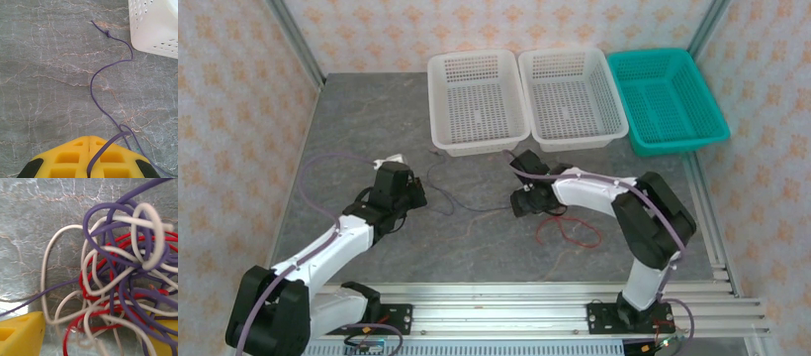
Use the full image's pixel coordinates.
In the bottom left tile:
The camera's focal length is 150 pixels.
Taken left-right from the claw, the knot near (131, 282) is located 2 centimeters to the right.
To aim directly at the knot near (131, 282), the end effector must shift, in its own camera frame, up.
